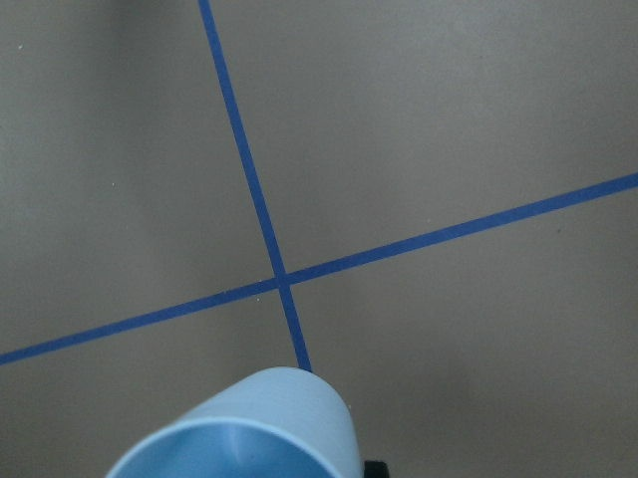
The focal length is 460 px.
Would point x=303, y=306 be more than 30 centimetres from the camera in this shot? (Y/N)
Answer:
Y.
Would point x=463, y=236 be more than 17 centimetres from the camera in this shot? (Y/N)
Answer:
Y.
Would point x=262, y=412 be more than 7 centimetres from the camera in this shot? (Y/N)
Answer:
Y.
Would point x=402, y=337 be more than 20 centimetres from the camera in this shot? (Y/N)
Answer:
Y.
